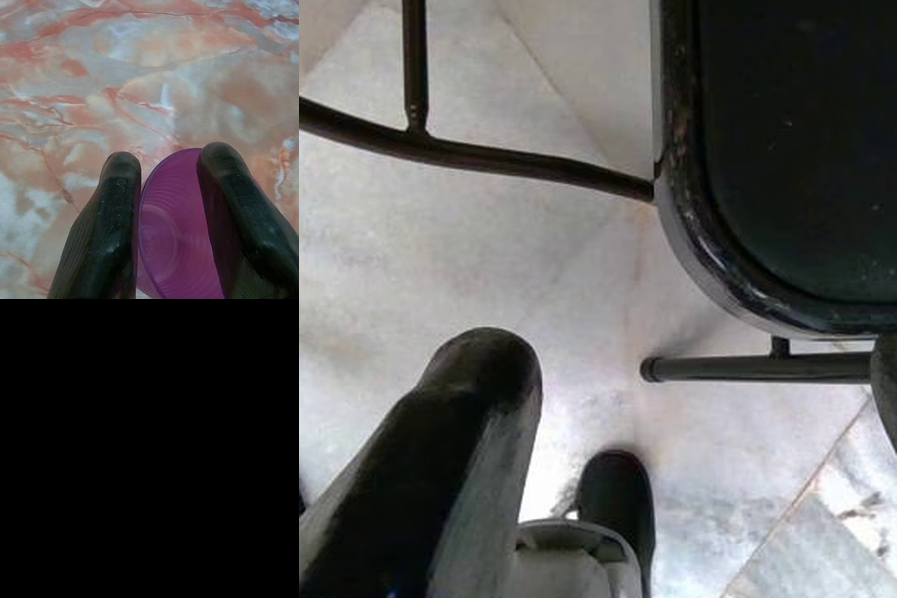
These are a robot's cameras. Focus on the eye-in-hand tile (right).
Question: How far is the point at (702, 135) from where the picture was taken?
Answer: Roughly 9.5 in.

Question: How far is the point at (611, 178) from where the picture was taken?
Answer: Roughly 22.9 in.

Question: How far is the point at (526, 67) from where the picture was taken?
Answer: Roughly 26.3 in.

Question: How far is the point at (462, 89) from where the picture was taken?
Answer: Roughly 26.6 in.

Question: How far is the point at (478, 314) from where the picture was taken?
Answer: Roughly 26.1 in.

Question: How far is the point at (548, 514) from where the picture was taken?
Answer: Roughly 25.1 in.

